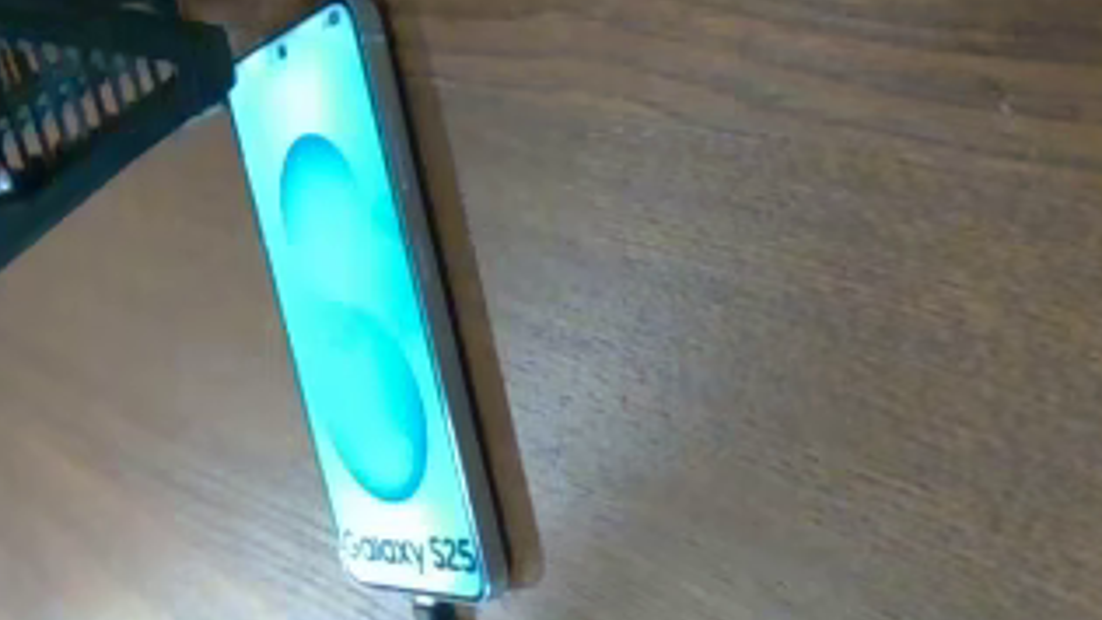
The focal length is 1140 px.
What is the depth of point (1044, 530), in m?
0.183
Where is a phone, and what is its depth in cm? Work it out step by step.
Position in the image: (316, 99)
Opposite edges: (297, 25), (430, 595)
Apparent span = √((430 - 297)² + (595 - 25)²) = 585 px
Real span ≈ 14.6 cm
Distance from the camera = focal length × real span / apparent span = 1140 × 14.6 / 585 = 28.5 cm
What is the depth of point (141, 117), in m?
0.271
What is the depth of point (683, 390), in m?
0.229
